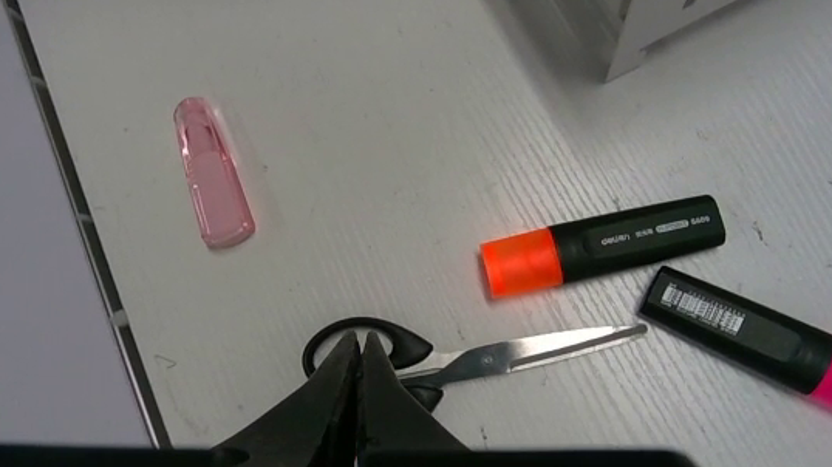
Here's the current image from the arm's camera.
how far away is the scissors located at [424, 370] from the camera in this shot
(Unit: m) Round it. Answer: About 0.28 m.
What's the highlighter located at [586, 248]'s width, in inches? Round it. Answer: Somewhere near 1 in.
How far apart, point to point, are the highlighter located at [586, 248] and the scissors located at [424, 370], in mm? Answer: Estimated: 91 mm.
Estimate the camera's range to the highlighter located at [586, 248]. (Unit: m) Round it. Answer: 0.27 m, roughly.
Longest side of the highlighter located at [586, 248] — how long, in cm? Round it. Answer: Probably 10 cm.
